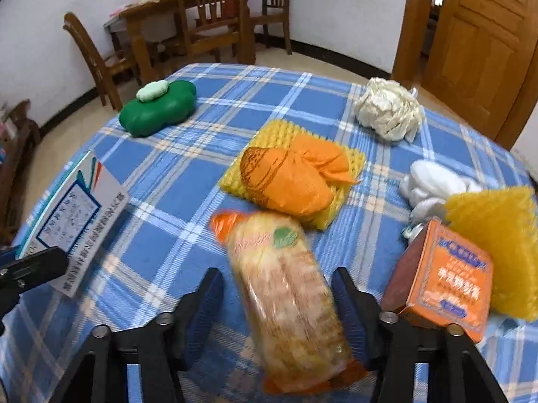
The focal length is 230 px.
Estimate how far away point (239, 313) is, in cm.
11.3
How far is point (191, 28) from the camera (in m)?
0.854
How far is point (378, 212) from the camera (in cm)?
14.7
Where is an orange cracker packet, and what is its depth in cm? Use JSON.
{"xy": [285, 294], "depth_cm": 9.5}
